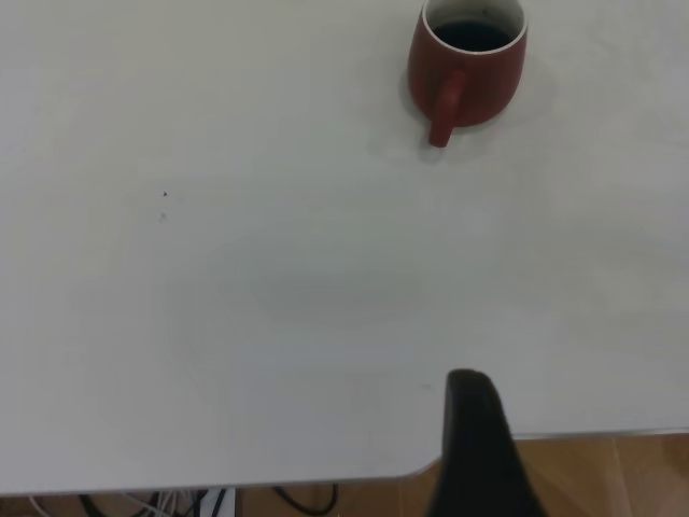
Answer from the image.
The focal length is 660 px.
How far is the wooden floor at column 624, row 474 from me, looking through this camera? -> Roughly 1169mm from the viewpoint.
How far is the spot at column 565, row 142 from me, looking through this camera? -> Roughly 569mm from the viewpoint.
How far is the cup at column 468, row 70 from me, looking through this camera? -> Roughly 509mm from the viewpoint.
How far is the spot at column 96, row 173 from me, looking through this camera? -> Roughly 559mm from the viewpoint.
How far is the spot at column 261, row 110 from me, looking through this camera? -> Roughly 586mm from the viewpoint.
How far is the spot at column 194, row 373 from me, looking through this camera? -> Roughly 487mm from the viewpoint.
